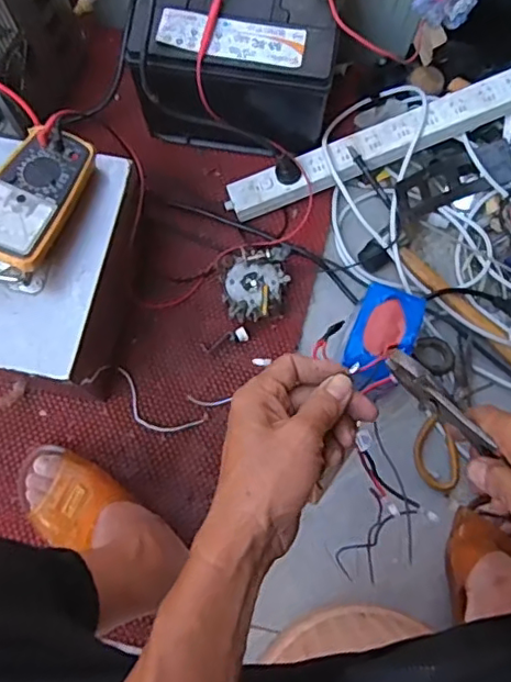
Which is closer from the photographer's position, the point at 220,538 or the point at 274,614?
the point at 220,538

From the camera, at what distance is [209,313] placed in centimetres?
85.0

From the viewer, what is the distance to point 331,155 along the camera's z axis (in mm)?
843

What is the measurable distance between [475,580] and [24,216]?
0.607 m

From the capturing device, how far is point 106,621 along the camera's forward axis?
563 mm

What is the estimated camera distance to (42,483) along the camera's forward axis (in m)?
0.767

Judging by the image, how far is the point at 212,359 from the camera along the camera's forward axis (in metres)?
0.829

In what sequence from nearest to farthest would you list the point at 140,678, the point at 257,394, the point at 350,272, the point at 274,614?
the point at 140,678, the point at 257,394, the point at 274,614, the point at 350,272

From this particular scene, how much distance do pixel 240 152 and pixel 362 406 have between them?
560 mm

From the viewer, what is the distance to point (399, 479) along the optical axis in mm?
808

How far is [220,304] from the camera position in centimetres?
85.0

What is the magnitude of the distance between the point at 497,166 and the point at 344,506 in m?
0.506

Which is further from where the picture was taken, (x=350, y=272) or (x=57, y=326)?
(x=350, y=272)

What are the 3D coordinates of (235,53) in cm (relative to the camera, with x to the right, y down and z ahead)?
(-2.4, -34.7, 72.3)

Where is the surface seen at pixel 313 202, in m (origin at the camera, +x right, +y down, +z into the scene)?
(0.082, -0.196, 0.863)

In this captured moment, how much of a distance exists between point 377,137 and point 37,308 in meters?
0.502

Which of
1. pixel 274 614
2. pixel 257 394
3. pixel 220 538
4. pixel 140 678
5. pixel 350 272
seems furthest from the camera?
pixel 350 272

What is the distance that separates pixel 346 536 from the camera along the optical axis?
31.70 inches

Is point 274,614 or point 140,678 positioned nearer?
point 140,678

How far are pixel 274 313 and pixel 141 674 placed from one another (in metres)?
0.532

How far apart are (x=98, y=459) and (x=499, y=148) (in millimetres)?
677

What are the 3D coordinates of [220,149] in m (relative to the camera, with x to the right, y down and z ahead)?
(-0.052, -0.283, 0.900)

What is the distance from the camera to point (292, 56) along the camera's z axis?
0.722 metres
